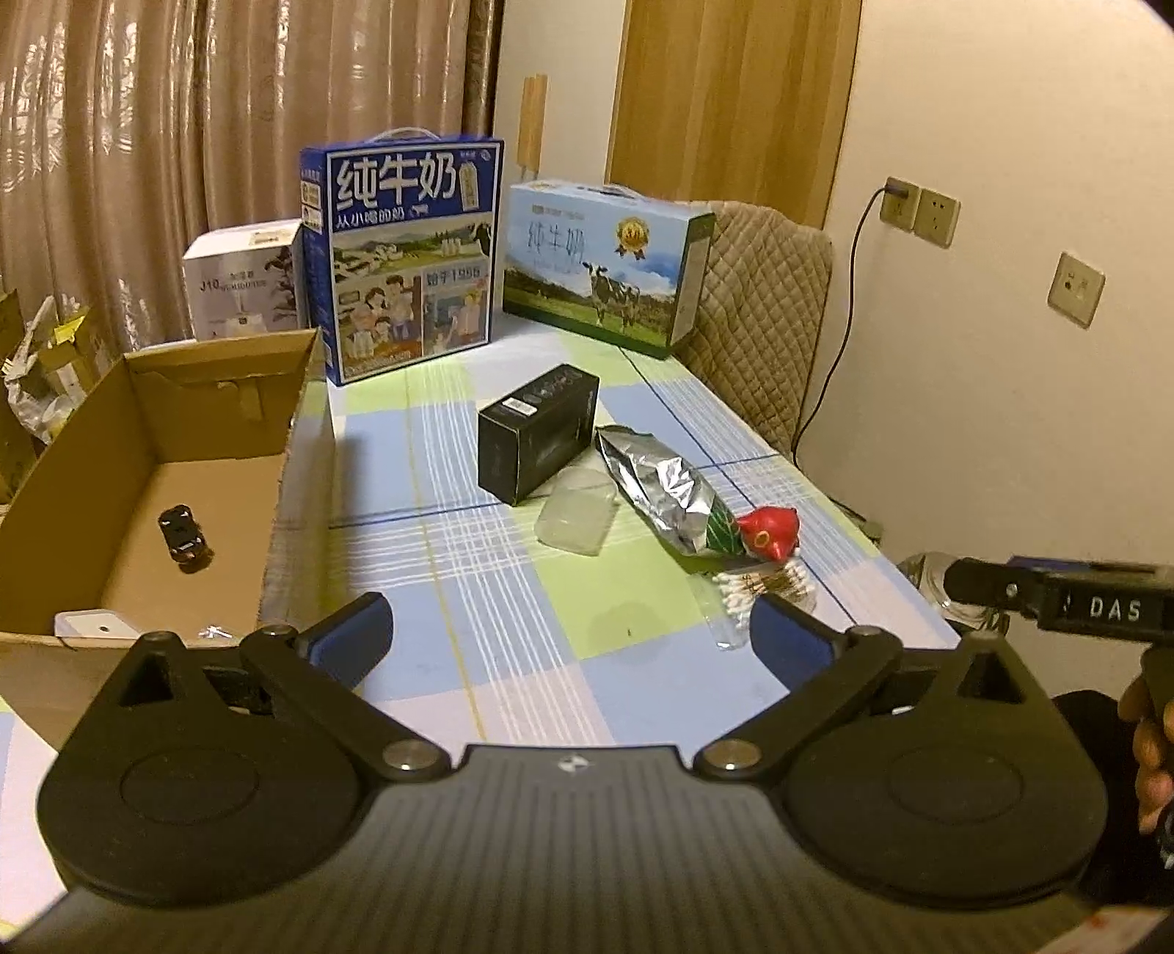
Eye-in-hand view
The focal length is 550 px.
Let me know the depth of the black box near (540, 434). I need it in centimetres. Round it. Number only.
46
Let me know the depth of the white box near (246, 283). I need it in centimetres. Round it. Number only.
50
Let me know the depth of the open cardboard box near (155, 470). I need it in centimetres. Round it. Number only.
44
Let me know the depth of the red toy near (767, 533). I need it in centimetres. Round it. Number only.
41
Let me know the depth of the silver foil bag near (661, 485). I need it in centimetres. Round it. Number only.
47
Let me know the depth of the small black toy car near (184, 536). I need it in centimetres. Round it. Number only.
36
